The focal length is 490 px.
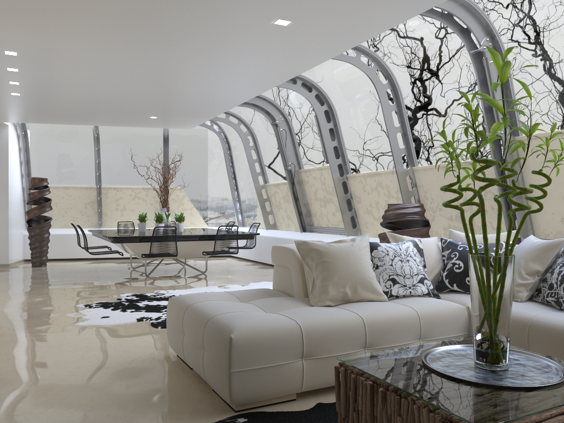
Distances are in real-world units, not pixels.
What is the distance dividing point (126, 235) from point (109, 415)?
5176 mm

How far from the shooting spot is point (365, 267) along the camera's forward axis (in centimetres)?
357

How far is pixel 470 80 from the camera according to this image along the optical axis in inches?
216

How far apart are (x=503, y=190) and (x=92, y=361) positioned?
4.33 meters

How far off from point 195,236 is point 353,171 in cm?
276

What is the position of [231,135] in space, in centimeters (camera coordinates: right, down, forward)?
(-120, -180, 1155)

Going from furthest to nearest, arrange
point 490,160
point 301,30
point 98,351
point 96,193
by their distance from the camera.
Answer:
point 96,193 > point 301,30 > point 98,351 > point 490,160

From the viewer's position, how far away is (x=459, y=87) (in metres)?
5.66

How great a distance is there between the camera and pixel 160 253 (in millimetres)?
7307

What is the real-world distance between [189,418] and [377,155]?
534cm

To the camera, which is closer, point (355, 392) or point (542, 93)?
point (355, 392)

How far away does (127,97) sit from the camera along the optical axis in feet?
24.9

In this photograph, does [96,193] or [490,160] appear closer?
[490,160]

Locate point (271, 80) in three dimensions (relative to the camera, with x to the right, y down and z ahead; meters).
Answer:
(-0.14, -1.77, 6.57)

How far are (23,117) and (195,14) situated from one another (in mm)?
6261

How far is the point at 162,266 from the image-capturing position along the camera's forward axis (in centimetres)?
1009

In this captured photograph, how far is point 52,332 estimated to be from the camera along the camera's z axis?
4592mm

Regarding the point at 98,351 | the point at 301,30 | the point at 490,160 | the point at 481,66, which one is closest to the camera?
the point at 490,160

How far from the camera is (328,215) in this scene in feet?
28.9

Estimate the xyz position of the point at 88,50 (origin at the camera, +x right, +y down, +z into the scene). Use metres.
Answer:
(-2.13, -1.76, 5.37)

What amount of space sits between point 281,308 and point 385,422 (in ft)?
4.64

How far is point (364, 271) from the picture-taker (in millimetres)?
3547

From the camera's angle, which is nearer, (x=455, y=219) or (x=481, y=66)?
(x=481, y=66)
